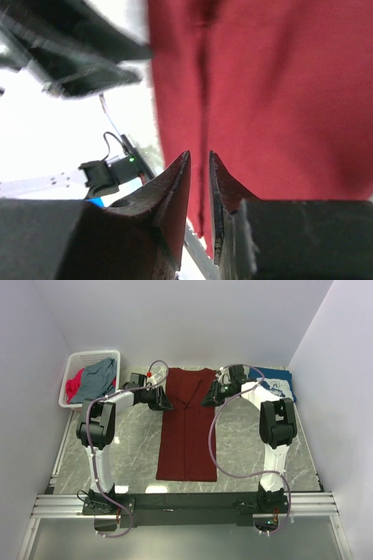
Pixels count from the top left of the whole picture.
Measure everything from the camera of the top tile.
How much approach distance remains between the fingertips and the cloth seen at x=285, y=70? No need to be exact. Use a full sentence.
Along where the gripper points, the separation between its tips and the cloth seen at x=285, y=70 is 3 cm.

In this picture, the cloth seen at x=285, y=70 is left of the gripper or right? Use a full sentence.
The cloth seen at x=285, y=70 is positioned to the gripper's right.

